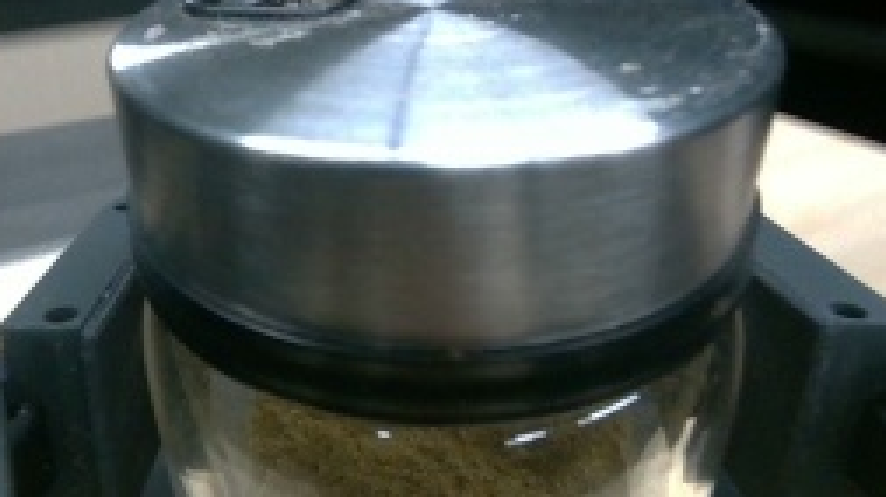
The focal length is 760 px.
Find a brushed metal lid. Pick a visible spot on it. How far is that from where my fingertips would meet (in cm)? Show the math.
Where the fingertips would meet: pixel (425, 219), depth ≈ 11.2 cm
Brushed metal lid: pixel (446, 127), depth ≈ 5.6 cm
Ahead = object depth - fingertip depth = 5.6 - 11.2 = -5.6 cm
Right of the fingertips ≈ -0.4 cm
Down from the fingertips ≈ -1.0 cm
Straight-line distance = sqrt(ahead^2 + right^2 + down^2) = sqrt((-5.6)^2 + (-0.4)^2 + (-1.0)^2) = 5.7 cm
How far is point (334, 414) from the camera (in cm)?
6.2
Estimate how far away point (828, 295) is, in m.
0.075
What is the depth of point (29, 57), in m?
1.416
